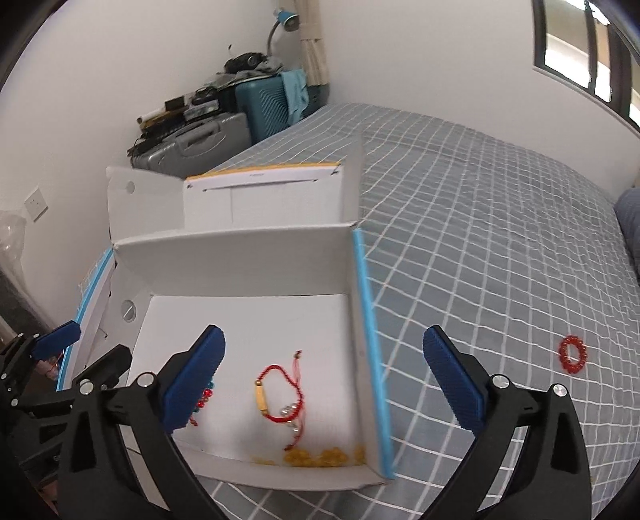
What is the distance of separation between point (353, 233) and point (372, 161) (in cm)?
51.6

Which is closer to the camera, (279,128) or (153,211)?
(153,211)

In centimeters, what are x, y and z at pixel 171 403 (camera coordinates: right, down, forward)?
(-5.0, 4.6, 5.7)

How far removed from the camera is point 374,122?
873 mm

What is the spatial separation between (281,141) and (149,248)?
714mm

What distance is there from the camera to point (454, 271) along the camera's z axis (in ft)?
1.18

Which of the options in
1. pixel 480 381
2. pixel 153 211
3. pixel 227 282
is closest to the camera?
pixel 480 381

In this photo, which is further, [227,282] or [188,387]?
[227,282]

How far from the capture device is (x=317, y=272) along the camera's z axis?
0.967 feet

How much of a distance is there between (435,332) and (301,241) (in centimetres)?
18.3

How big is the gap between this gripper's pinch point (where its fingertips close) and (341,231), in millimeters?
137

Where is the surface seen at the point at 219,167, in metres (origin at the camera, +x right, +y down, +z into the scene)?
(-0.350, -0.305, 0.705)

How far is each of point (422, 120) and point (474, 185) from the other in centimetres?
45.8

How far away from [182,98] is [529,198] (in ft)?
3.95

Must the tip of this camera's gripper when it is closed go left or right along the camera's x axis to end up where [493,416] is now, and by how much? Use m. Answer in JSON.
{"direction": "right", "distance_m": 0.046}

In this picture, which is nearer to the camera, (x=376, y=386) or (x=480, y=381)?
(x=480, y=381)

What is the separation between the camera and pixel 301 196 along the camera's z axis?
0.46m

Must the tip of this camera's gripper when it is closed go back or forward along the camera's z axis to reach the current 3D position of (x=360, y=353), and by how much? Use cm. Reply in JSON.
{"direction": "forward", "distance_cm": 8.7}

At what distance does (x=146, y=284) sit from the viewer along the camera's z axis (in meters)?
0.31

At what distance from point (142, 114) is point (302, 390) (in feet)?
3.37

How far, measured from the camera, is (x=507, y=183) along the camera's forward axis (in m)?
0.59

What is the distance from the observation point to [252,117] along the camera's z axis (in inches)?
32.22

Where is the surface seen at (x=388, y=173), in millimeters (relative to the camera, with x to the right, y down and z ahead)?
(165, -235, 621)

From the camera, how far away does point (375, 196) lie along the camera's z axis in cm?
53.2

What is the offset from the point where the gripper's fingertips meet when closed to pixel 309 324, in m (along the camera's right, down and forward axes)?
(-0.023, 0.043, 0.172)

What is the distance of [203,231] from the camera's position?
246 millimetres

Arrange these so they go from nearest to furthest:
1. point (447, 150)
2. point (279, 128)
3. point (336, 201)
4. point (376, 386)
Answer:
point (376, 386) < point (336, 201) < point (447, 150) < point (279, 128)
